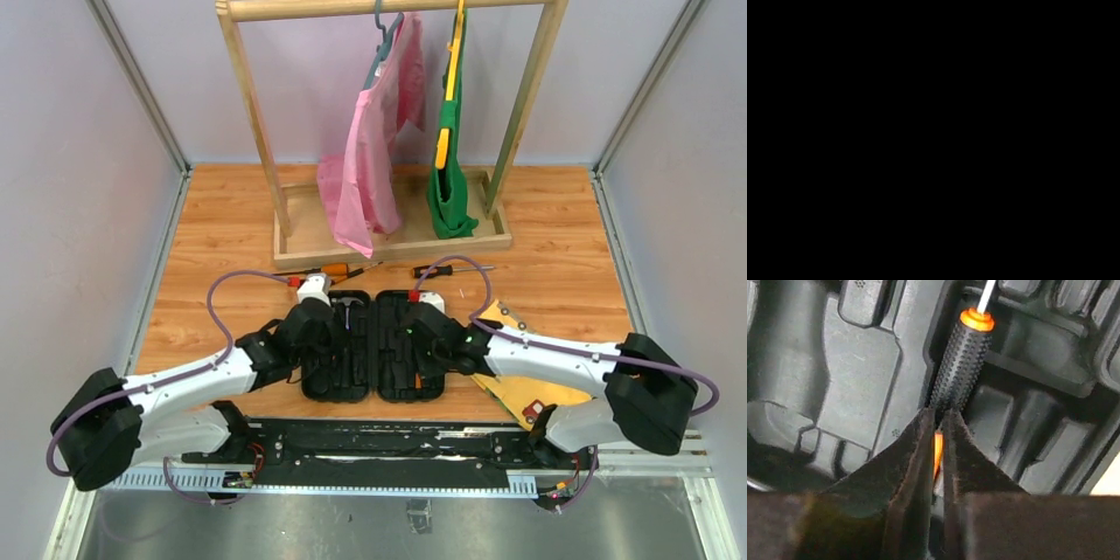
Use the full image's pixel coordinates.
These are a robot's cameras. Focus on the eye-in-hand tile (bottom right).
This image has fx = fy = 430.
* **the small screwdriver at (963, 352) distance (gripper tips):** 0.030 m.
